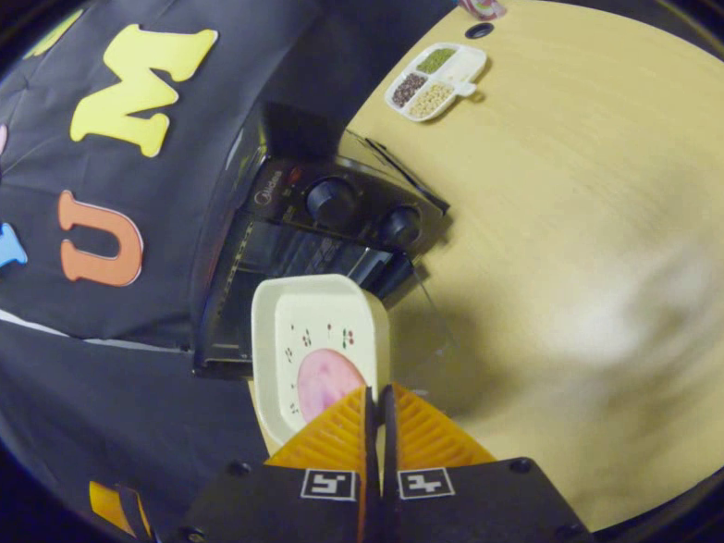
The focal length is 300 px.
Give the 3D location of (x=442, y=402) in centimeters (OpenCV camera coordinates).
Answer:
(7.9, 14.8, 26.0)

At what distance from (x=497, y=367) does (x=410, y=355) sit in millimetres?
106

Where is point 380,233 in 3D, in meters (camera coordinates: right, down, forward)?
(0.016, -0.038, 0.261)

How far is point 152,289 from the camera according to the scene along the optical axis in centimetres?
71.5

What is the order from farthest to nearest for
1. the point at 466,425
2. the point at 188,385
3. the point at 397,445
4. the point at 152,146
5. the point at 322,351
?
the point at 188,385 > the point at 152,146 > the point at 466,425 > the point at 322,351 > the point at 397,445

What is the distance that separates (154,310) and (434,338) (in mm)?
880

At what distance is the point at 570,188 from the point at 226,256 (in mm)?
294

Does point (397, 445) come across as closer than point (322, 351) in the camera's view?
Yes

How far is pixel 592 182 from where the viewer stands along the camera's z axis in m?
0.173

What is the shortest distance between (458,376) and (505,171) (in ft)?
0.740

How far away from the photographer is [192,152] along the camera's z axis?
51.4 cm

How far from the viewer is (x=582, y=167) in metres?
0.179

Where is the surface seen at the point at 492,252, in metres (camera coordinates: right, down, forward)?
(0.116, -0.020, 0.245)

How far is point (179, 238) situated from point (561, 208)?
786 millimetres

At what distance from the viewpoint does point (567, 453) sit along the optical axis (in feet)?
0.484

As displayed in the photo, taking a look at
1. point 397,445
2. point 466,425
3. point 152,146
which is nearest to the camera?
point 397,445

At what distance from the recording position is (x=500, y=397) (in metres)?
0.213

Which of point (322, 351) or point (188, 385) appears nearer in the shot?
point (322, 351)

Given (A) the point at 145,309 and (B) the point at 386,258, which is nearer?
(B) the point at 386,258

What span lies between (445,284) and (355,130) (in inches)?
14.36

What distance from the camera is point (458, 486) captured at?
0.181 feet

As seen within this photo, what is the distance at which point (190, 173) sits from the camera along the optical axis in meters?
0.547

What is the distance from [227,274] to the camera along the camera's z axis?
0.812ft
